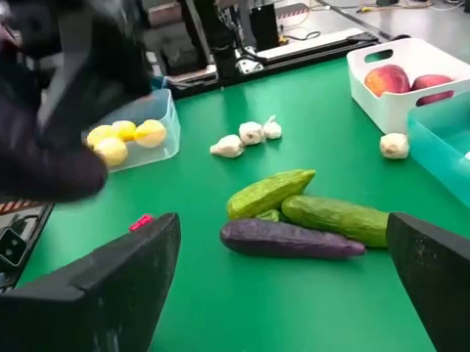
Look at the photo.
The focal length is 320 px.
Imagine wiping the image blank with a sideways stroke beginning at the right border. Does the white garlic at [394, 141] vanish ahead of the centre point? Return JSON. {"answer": "yes"}
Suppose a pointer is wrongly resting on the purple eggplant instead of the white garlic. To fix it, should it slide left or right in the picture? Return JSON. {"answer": "right"}
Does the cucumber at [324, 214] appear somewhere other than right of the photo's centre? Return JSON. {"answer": "no"}
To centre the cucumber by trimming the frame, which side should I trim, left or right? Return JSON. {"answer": "left"}
